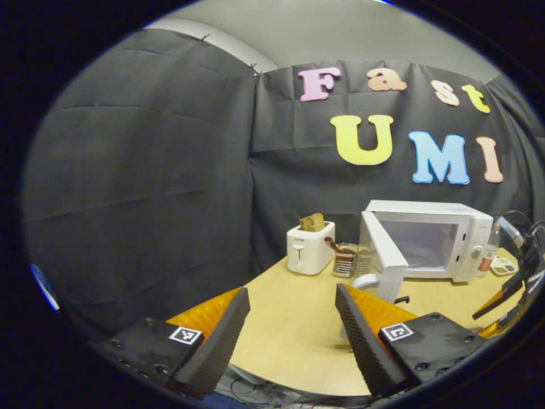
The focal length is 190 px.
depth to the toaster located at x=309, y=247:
58.3 centimetres
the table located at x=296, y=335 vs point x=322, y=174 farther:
point x=322, y=174
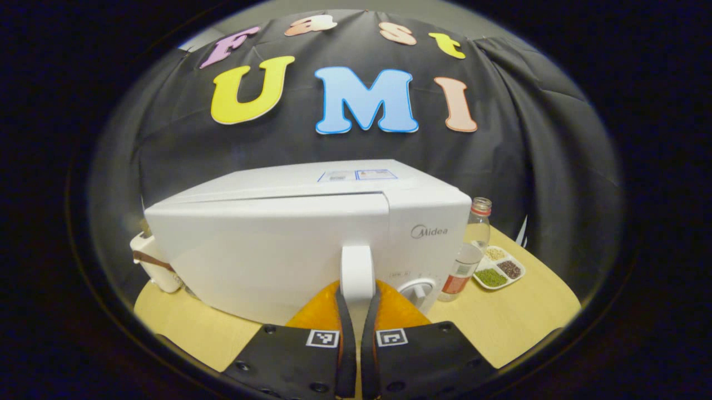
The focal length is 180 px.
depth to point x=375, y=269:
14.9 centimetres
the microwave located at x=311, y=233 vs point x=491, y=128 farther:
point x=491, y=128
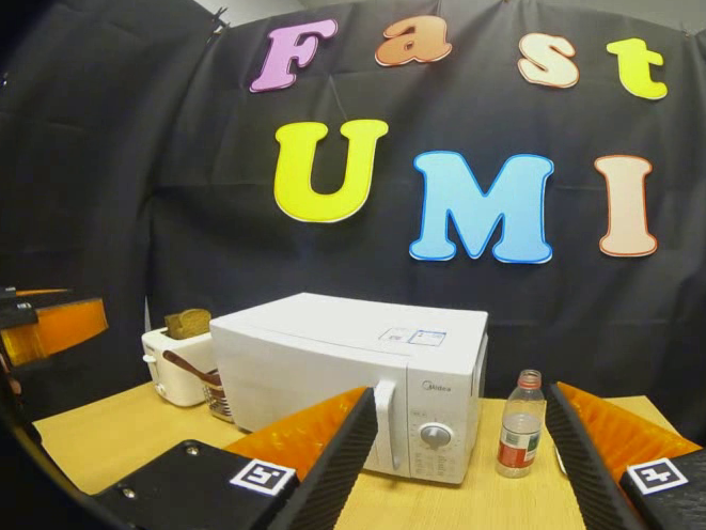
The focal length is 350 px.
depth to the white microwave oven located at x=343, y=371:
40.9 centimetres
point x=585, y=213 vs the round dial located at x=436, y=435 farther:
point x=585, y=213
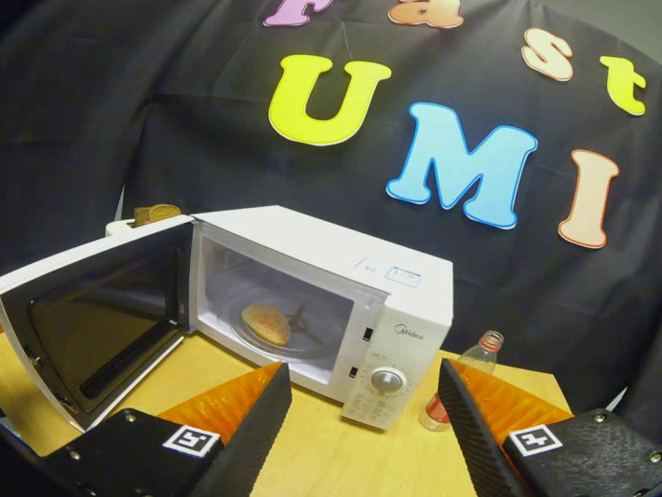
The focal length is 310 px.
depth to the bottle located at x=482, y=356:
35.0 centimetres
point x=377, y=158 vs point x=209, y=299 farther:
point x=377, y=158
